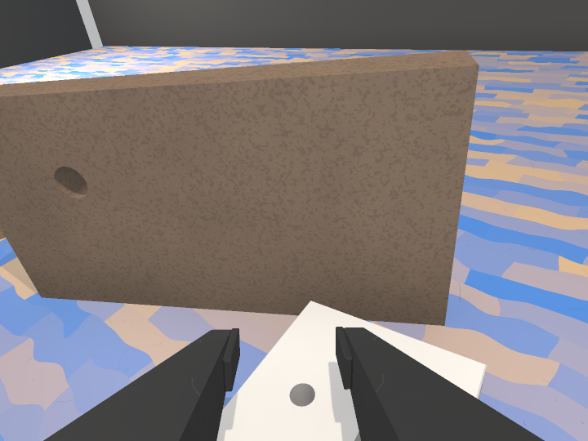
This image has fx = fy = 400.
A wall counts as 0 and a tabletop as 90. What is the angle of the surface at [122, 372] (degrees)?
90°

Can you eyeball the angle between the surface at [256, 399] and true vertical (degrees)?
90°

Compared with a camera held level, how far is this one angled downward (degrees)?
32°

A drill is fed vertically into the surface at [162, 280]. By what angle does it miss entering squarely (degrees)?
90°

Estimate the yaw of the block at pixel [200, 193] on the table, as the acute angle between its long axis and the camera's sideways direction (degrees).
11°

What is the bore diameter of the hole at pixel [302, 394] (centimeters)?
0.8 centimeters

